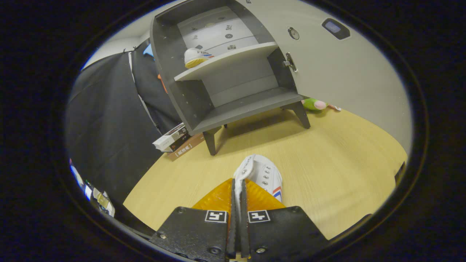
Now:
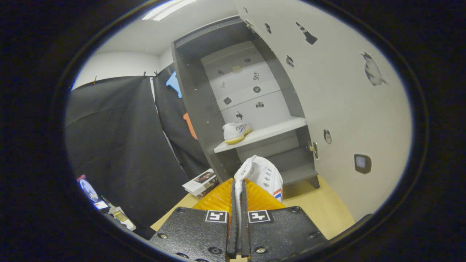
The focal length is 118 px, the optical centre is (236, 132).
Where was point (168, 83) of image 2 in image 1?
[145, 51]
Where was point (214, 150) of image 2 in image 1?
[175, 78]
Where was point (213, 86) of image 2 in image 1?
[186, 39]
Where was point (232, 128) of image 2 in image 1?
[193, 51]
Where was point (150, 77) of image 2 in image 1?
[129, 52]
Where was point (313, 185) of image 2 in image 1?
[302, 125]
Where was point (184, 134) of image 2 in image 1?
[159, 92]
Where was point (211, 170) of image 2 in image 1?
[183, 122]
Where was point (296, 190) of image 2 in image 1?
[279, 130]
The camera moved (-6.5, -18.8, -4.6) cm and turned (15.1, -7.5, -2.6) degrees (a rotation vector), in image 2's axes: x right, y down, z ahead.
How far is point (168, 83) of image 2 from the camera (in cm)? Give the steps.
In image 1: (145, 51)
Lens distortion: too large to triangulate
Depth ≈ 91.0 cm
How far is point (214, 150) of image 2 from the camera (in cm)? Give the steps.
In image 1: (175, 78)
Lens distortion: too large to triangulate
Depth ≈ 40.5 cm
